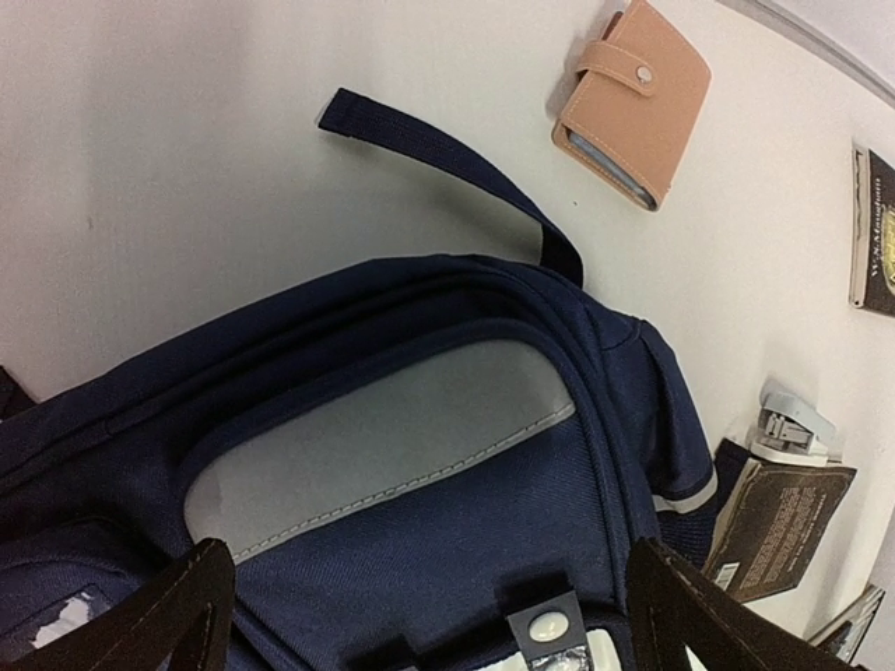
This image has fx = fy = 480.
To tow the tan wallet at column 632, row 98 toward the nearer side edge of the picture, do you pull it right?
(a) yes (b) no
(a)
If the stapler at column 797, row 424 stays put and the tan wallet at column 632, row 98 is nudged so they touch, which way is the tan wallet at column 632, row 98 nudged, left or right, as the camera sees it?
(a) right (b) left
(a)
